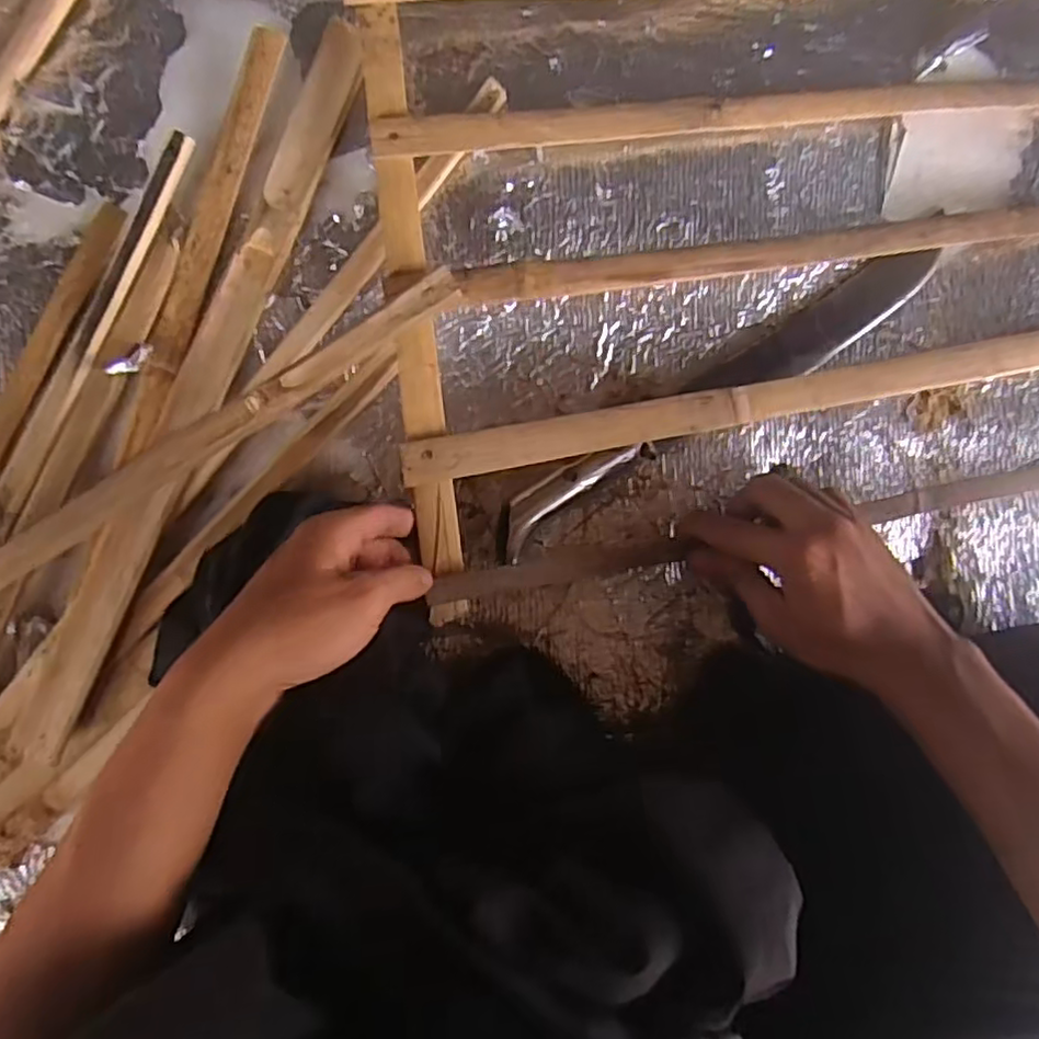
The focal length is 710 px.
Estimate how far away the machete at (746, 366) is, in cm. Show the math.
Edges: (504, 539), (941, 249)
True size ≈ 35.4 cm
Apparent size = √((941 − 504)² + (539 − 249)²) = 524 px
Depth = focal length × true size ÷ apparent size = 710 × 35.4 ÷ 524 = 48.0 cm
